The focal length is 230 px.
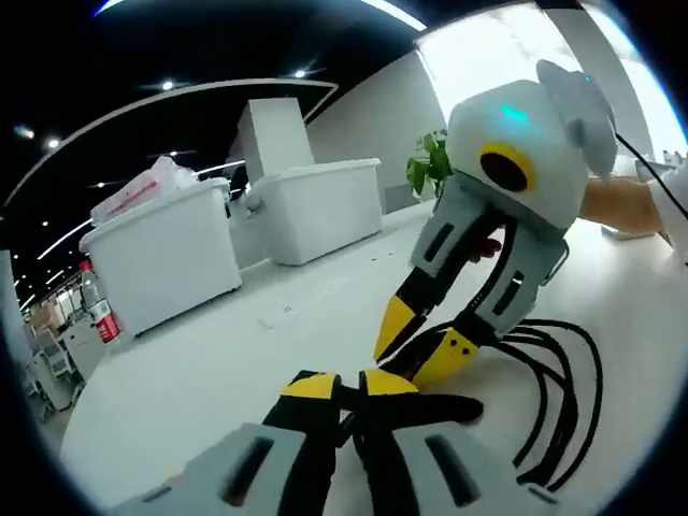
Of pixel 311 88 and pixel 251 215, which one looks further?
pixel 311 88

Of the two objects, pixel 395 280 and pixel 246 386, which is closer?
pixel 246 386

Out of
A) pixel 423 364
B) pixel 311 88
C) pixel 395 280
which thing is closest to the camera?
pixel 423 364

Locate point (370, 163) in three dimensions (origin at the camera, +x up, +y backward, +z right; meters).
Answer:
(0.293, -0.631, 0.056)

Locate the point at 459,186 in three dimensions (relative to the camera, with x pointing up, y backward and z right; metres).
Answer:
(0.045, -0.120, 0.065)

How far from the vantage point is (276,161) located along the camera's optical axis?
95.00 inches

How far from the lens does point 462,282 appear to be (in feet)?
0.82

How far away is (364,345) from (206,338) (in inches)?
9.77

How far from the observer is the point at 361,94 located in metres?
2.60

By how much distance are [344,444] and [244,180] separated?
19.182 ft

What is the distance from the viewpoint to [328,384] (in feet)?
0.29

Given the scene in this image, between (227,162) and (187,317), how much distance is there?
497.9 centimetres

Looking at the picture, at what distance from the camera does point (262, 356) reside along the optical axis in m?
0.21

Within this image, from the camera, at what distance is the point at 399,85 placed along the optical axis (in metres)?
2.13

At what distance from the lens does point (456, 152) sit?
8.5cm

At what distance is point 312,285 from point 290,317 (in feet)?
0.37

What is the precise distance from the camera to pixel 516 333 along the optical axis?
12.7 centimetres

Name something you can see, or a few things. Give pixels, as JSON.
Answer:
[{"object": "black Velcro strap", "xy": [430, 409]}]
